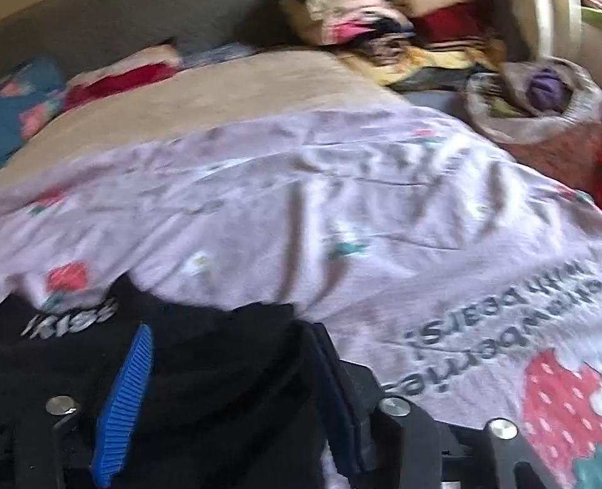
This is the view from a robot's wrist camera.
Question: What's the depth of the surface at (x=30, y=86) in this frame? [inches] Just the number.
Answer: 45.1

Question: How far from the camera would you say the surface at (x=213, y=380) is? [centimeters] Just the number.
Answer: 21.4

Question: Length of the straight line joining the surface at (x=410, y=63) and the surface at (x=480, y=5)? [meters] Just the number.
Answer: 0.533

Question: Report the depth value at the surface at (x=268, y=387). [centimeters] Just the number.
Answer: 20.8

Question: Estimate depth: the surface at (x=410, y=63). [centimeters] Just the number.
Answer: 133.9

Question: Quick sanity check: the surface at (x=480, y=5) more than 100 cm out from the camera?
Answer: Yes.

